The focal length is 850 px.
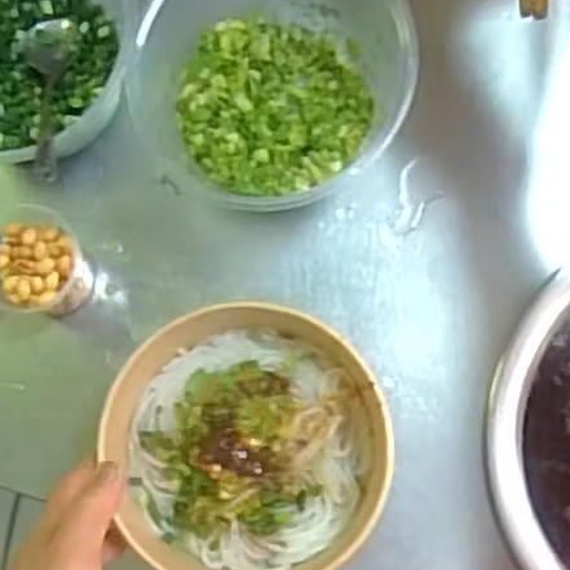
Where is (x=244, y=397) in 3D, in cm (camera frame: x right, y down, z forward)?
(-2.1, 5.9, 43.9)

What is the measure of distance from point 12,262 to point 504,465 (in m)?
0.296

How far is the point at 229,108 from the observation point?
1.644ft

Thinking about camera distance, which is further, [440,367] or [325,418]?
[440,367]

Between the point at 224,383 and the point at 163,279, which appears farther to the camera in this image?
the point at 163,279

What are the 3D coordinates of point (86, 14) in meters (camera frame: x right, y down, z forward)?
(-0.119, -0.156, 0.529)

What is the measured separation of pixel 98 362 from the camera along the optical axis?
0.501 metres

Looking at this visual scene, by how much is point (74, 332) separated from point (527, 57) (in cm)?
30.3

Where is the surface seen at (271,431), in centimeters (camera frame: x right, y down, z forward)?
(-0.7, 7.5, 42.7)

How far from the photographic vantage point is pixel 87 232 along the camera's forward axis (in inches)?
20.48

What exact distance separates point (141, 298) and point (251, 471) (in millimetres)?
147

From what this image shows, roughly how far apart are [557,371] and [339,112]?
19.3 centimetres

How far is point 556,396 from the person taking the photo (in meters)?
0.504

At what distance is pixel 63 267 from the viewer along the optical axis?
1.546ft

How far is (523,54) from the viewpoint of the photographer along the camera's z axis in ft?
1.726

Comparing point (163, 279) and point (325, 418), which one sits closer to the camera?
point (325, 418)

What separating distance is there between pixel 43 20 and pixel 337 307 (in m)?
0.247

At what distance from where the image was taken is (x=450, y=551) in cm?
46.7

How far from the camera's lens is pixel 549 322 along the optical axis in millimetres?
502

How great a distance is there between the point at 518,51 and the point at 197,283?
22.5 centimetres

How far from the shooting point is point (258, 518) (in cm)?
43.1
